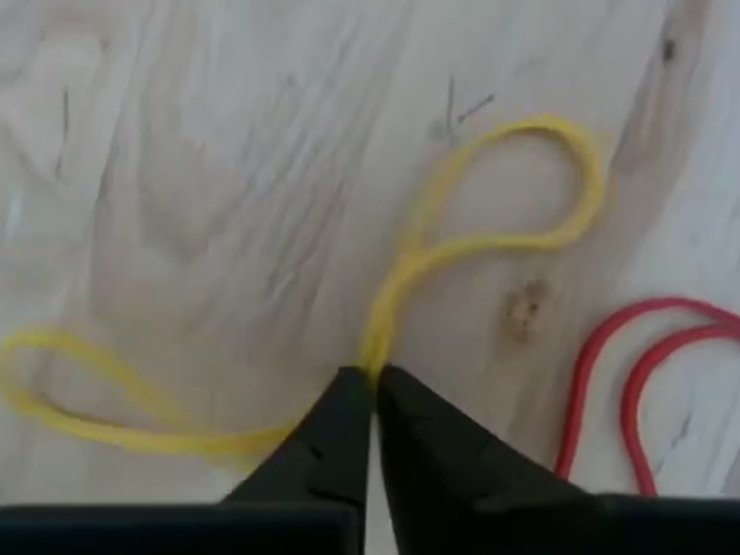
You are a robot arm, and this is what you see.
Can you estimate how far the surface at (415, 155) is from the surface at (304, 167)?
=> 2.4 centimeters
Please compare the surface at (102, 135) and the surface at (492, 470) and say which is nearer to the camera.
[A] the surface at (102, 135) [B] the surface at (492, 470)
=> [B]
Give me the depth of the surface at (415, 155).
[A] 21.4 centimeters [B] 6.3 centimeters [C] 11.6 centimeters [D] 39.5 centimeters
=> [C]
Estimate the true distance between the surface at (149, 477) and the surface at (225, 245).
[A] 10.3 centimeters [B] 2.0 centimeters [C] 6.0 centimeters [D] 3.5 centimeters
=> [C]
Please report the distance between the lens and the surface at (149, 477).
[A] 21.5 centimeters [B] 12.4 centimeters [C] 37.3 centimeters
=> [B]
Could you estimate how far the surface at (304, 167) is from the camera?
[A] 11.5 centimeters [B] 53.2 centimeters [C] 24.8 centimeters
=> [A]
Find the distance between the surface at (142, 322) and the surface at (492, 470).
[A] 3.2 centimeters [B] 8.6 centimeters [C] 5.2 centimeters
=> [B]
Find the depth of the surface at (225, 245).
[A] 51.3 centimeters [B] 19.1 centimeters [C] 31.3 centimeters [D] 11.7 centimeters
=> [D]
